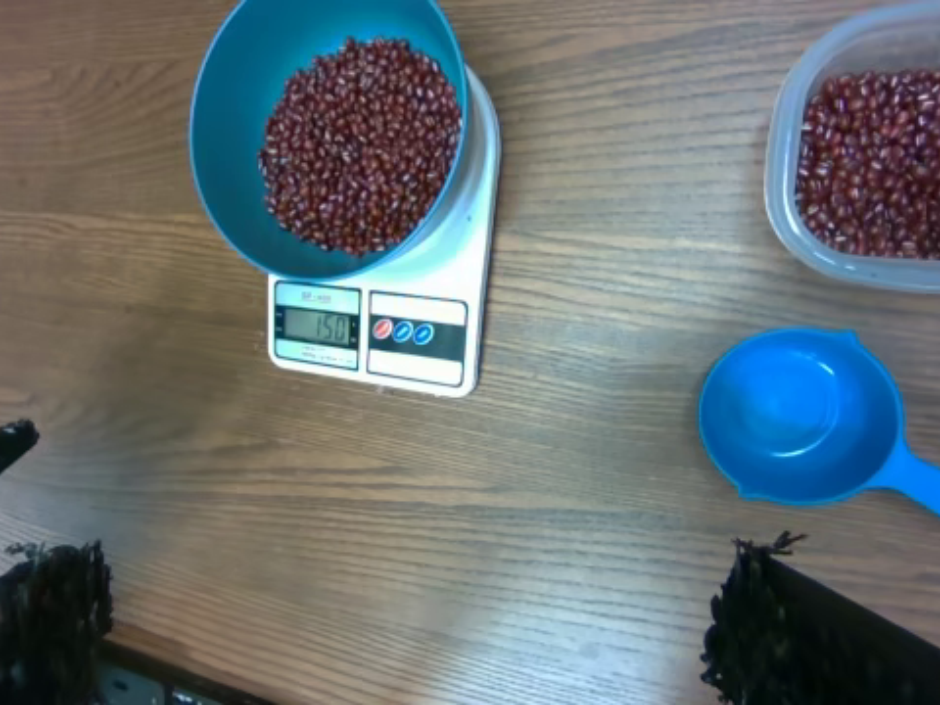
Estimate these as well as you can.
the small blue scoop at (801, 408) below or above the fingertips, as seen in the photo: above
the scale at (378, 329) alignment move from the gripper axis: 2.9 centimetres to the left / 9.0 centimetres down
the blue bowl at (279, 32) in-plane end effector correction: 8.4 centimetres to the left / 8.6 centimetres up
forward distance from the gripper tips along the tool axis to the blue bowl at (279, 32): 33.6 centimetres
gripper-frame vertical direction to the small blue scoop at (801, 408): down
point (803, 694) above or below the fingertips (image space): below
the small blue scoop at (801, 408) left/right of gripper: right
